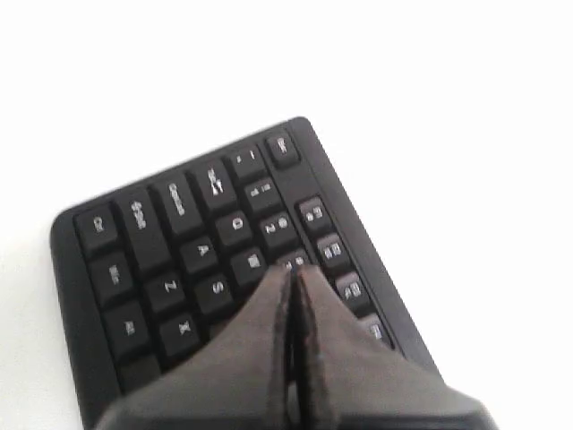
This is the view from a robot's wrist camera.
**Question:** need to line the fingers up with the keyboard located at 159,259, which way, left or right?
**Answer:** Left

**Question:** Could you estimate how far the keyboard located at 159,259 is from the camera? [cm]
**Answer:** 20.1 cm

